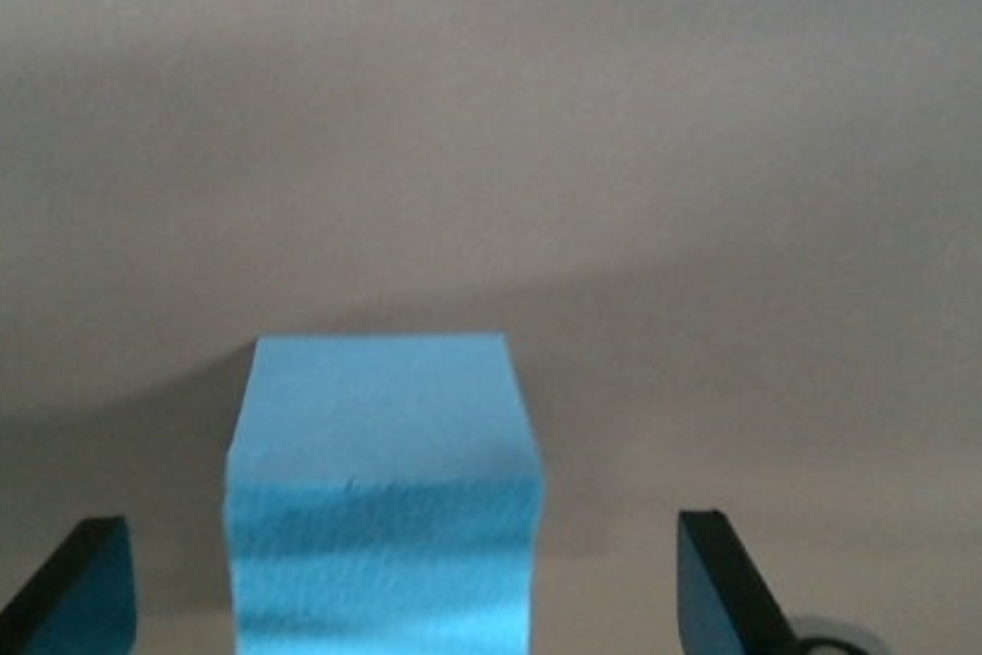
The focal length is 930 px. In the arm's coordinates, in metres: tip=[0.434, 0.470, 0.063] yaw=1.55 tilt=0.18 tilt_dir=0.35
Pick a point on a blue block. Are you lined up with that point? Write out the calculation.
Blue block: pixel (383, 560)
Where the gripper would land: (406, 519)
Error right in the image ≈ -0.004 m
Error up in the image ≈ -0.008 m
Image right, in the arm's axes = (cos(yaw), sin(yaw)) = (cos(1.55), sin(1.55)) = (0.021, 1.000)
Image up, in the arm's axes = (-sin(yaw), cos(yaw)) = (-1.000, 0.021)
Move = error right · image right + error up · image up = -0.004 · (0.021, 1.000) + (-0.008) · (-1.000, 0.021) = (0.008, -0.004) m
Goal = tip + move = (0.434, 0.470) + (0.008, -0.004) = (0.442, 0.466) m
Length of the move = √(0.008² + (-0.004)²) = 0.009 m
Lined up (within 0.02 m)? 0.009 < 0.02, so yes
